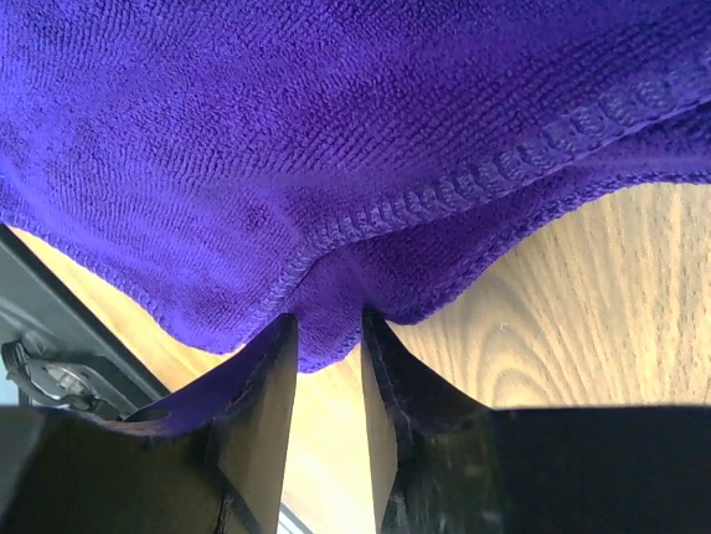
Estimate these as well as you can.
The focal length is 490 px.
When the spot at [1, 263] and the spot at [705, 37] are compared by camera distance, the farther is the spot at [1, 263].
The estimated depth of the spot at [233, 496] from the camera is 0.070 metres.
The scene depth at the spot at [700, 61] is 0.071 metres.
From where the picture was taken, the spot at [25, 245] is about 0.208 metres away.
By my estimate, the spot at [8, 232] is 0.205 metres from the camera.
The spot at [223, 39] has a depth from the camera of 0.098 metres.
In the real scene, the spot at [1, 263] and the spot at [700, 61] are separated by 0.264 metres, point to point.
